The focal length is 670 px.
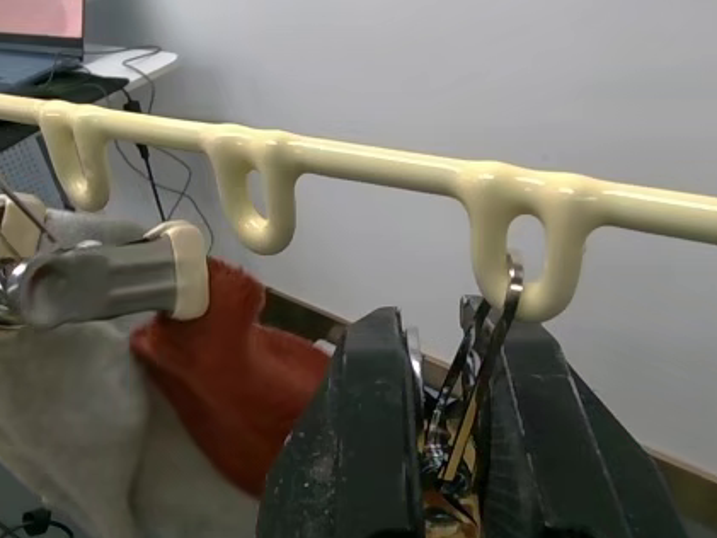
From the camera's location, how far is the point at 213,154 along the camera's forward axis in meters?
0.099

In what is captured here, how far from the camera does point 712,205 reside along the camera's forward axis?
70 millimetres

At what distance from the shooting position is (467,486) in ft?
0.271

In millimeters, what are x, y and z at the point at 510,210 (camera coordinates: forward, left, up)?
(79, -18, 7)

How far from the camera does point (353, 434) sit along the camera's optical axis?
0.068m

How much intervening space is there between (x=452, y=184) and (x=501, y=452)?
0.105 ft

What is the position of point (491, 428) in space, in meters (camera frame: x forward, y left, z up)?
(0.078, -0.016, -0.019)

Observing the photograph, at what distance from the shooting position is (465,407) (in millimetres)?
81

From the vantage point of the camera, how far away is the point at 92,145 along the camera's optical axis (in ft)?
0.376

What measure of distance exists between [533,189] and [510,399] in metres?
0.024

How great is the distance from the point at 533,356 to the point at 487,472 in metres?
0.015

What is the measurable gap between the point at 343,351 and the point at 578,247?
0.031 m

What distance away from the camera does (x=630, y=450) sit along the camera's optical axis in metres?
0.067

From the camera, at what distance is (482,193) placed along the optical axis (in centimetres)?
7.9

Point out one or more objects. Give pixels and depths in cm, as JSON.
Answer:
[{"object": "small metal clip", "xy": [474, 356], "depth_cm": 8.3}]
